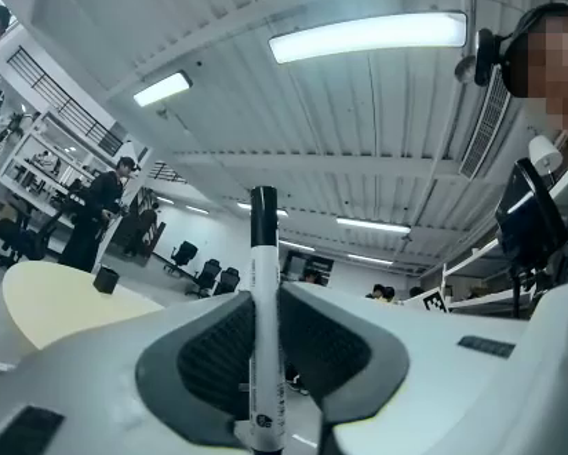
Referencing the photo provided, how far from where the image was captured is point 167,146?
3.852 meters

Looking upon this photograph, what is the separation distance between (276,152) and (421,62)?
7.147 feet

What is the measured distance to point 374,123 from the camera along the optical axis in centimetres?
191.8

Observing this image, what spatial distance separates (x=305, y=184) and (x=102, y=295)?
3.279m

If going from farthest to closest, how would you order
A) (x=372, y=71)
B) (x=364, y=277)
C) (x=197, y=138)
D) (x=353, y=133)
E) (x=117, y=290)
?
(x=364, y=277) > (x=197, y=138) > (x=353, y=133) > (x=372, y=71) > (x=117, y=290)

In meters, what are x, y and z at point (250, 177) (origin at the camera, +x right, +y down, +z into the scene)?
(-0.670, -0.998, 4.030)

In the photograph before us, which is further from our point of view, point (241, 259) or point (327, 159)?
point (241, 259)

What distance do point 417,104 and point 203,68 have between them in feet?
7.250

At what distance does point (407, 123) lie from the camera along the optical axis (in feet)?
5.833

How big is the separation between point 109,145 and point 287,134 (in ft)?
29.313

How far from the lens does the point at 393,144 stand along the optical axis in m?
2.111

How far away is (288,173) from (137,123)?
3.149 metres

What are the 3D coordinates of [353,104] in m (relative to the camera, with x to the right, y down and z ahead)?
(0.711, -1.163, 1.762)

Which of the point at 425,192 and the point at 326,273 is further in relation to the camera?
the point at 326,273

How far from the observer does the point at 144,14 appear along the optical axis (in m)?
1.077

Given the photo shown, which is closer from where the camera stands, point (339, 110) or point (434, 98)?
point (434, 98)

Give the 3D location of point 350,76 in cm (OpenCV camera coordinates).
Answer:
(62.1, -126.7, 147.6)

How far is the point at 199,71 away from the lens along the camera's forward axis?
175.7 centimetres

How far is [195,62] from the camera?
1652 mm

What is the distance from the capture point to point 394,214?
3.693m

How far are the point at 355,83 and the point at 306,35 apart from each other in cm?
78.8

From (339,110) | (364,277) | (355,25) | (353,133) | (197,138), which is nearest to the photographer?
(355,25)

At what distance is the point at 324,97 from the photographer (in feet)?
5.815
